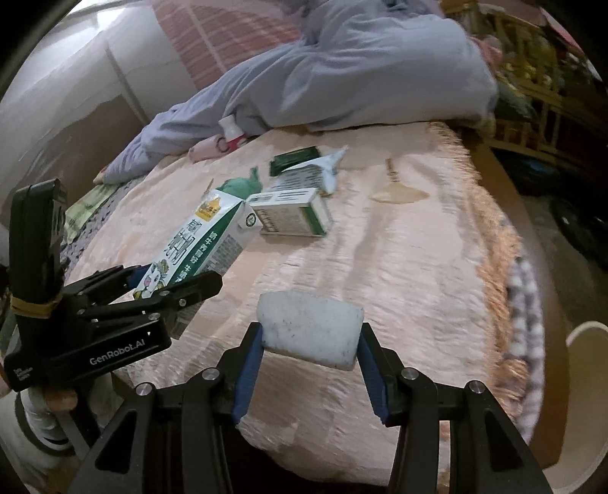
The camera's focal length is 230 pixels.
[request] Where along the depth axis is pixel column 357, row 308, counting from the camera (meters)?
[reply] 0.102m
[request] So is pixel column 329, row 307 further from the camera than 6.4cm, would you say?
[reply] yes
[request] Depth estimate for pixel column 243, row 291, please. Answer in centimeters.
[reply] 24.6cm
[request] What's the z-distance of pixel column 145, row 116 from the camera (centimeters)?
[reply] 141.8cm
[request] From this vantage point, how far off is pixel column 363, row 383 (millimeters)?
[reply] 146mm
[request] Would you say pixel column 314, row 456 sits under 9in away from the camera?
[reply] yes
